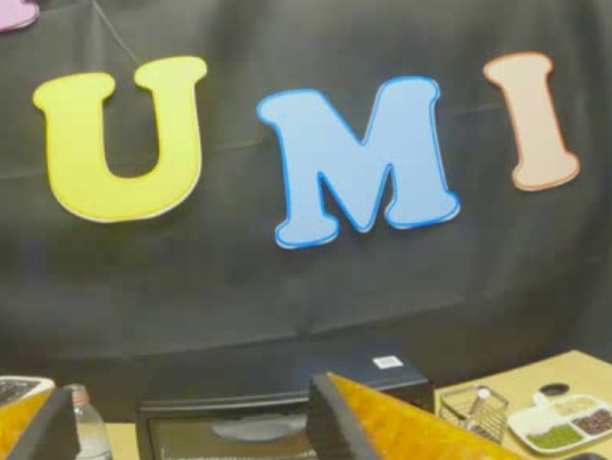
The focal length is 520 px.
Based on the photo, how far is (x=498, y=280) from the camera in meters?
1.00

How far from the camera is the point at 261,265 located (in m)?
0.93

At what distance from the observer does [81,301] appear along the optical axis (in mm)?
877

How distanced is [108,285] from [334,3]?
78.4 centimetres

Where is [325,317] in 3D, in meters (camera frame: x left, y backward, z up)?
(-0.040, -0.942, -0.185)

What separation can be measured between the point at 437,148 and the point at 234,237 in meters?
0.44

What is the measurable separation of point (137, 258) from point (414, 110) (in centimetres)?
62.3

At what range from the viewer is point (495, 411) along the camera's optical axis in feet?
2.24

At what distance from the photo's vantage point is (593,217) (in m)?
1.04

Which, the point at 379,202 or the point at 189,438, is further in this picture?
the point at 379,202

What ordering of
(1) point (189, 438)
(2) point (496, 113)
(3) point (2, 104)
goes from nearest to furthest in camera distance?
(1) point (189, 438) < (3) point (2, 104) < (2) point (496, 113)

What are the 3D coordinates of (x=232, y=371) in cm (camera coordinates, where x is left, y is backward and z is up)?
(9.4, -69.5, -23.0)

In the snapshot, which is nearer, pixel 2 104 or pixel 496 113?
pixel 2 104

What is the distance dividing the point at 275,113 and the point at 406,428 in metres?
0.87

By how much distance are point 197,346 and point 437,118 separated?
2.233 feet

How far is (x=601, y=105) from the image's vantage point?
3.450 ft

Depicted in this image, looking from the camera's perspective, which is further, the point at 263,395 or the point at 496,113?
the point at 496,113

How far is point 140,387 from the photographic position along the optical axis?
0.90 meters

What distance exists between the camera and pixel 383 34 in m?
0.98

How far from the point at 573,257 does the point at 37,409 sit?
1.13 meters

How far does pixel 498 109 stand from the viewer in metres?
1.01

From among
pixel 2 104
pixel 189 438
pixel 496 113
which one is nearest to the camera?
pixel 189 438

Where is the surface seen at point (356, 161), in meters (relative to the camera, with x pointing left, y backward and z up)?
(-0.099, -0.952, 0.143)
